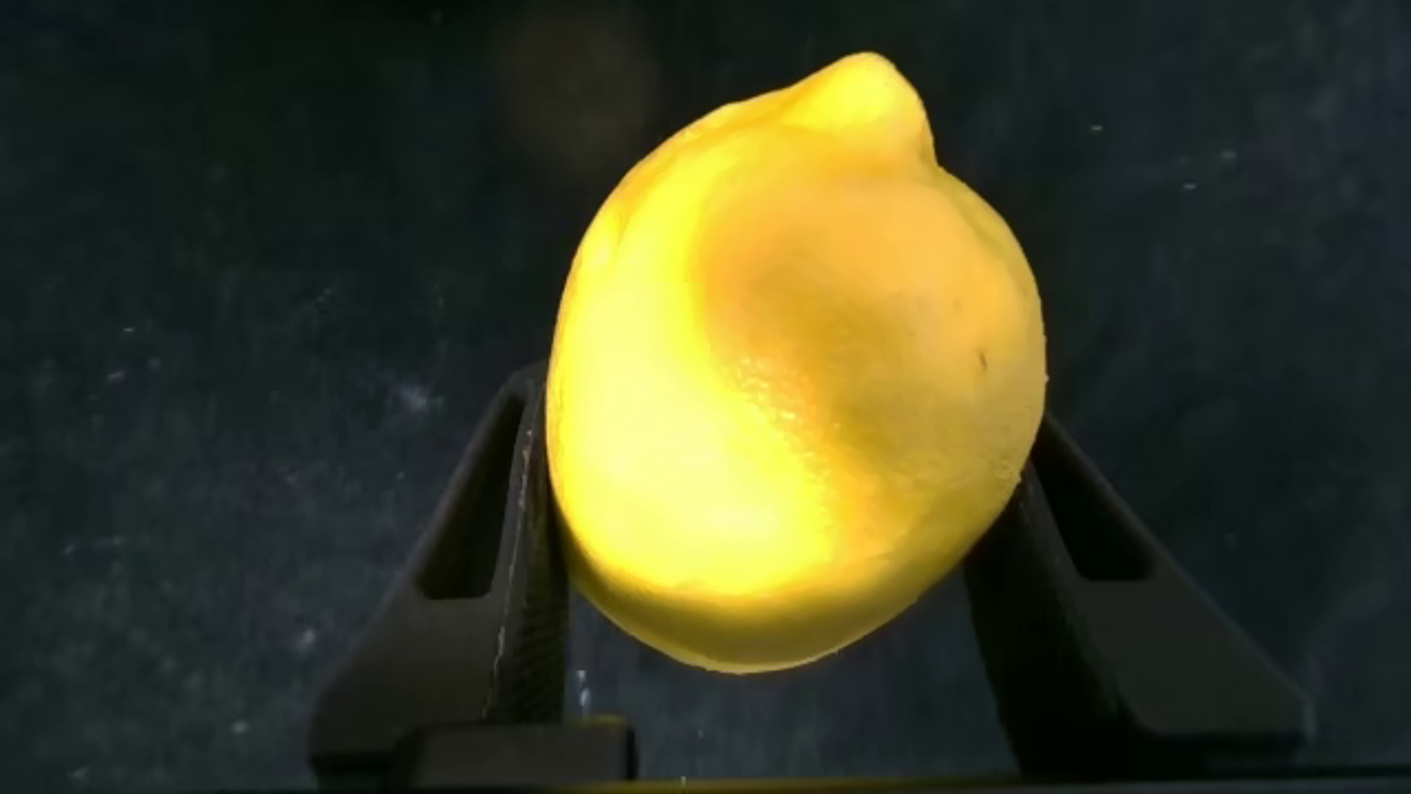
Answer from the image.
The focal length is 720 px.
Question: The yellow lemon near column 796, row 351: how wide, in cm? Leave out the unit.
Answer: 6.5

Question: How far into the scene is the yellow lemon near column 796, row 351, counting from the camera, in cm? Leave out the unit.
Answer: 7.3

